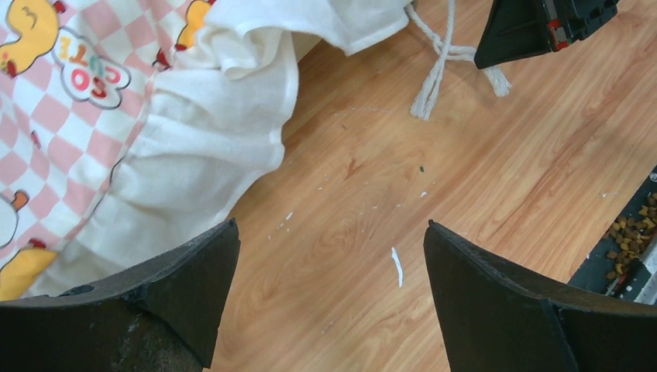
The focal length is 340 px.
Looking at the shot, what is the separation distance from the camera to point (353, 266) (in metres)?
0.292

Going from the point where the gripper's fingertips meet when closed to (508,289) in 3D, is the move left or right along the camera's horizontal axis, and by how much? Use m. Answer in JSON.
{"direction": "right", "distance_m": 0.043}

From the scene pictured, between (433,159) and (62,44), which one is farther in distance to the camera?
(433,159)

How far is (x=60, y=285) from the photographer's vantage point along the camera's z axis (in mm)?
185

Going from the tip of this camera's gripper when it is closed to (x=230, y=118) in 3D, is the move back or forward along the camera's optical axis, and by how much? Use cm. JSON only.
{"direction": "forward", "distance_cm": 6.3}

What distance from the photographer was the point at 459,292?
108 millimetres

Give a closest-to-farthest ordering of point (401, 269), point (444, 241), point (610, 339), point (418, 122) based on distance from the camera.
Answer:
1. point (610, 339)
2. point (444, 241)
3. point (401, 269)
4. point (418, 122)

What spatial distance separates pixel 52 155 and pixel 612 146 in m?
0.446

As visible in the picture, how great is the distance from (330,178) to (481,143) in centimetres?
15.2

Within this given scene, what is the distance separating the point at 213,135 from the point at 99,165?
0.207 ft

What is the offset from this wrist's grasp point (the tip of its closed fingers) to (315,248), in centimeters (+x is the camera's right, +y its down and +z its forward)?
(-1.5, 3.5, 14.9)

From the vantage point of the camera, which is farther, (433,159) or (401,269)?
(433,159)

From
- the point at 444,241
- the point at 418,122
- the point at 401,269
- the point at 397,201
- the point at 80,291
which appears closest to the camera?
the point at 80,291

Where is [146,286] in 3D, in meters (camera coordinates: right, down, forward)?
(-0.043, 0.023, 0.077)

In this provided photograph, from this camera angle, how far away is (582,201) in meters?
0.302

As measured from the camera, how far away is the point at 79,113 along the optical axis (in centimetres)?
17.8

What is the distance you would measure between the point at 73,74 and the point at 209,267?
144 mm

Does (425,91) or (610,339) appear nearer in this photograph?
(610,339)

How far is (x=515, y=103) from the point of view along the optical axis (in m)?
0.342

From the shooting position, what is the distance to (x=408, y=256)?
0.959 ft

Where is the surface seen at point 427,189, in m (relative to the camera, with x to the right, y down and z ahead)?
(0.087, 0.000, 0.313)

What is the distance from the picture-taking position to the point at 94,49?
7.17 inches

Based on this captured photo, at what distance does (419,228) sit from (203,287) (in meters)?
0.227

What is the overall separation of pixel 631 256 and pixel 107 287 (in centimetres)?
39.0

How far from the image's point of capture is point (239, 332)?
0.276 meters

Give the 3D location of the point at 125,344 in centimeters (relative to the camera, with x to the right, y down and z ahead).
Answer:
(-4.2, 3.1, 6.7)

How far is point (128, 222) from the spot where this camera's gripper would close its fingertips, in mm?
125
